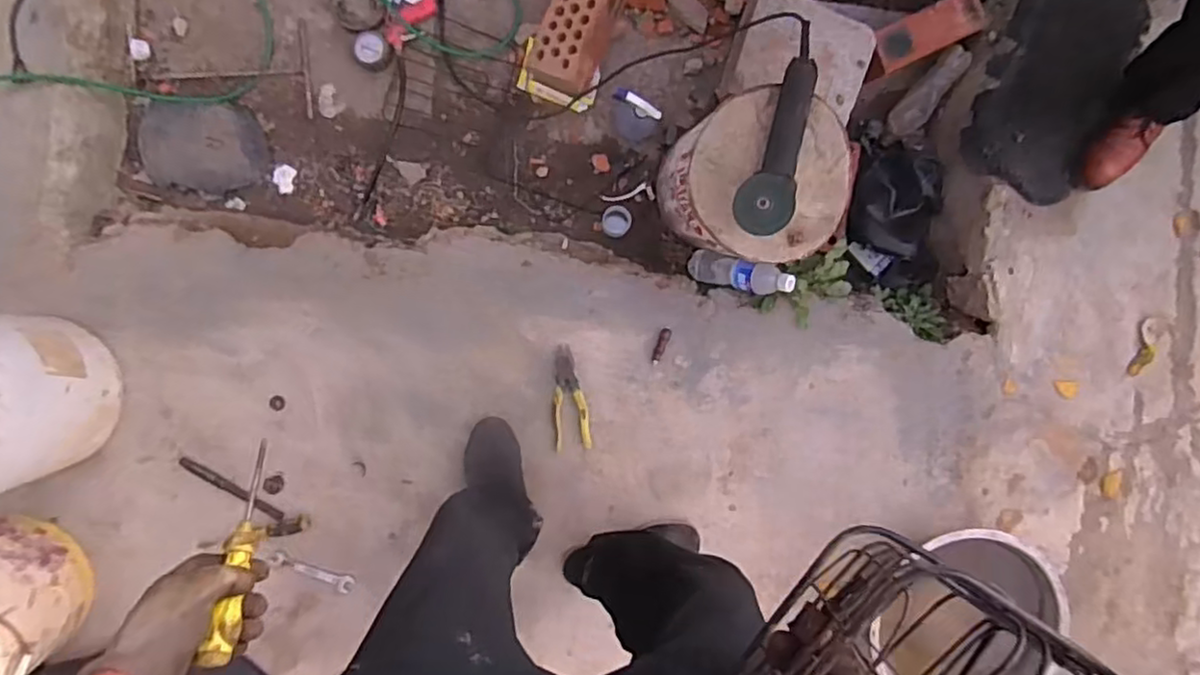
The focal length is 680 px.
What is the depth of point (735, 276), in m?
1.28
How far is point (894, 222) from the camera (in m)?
1.39
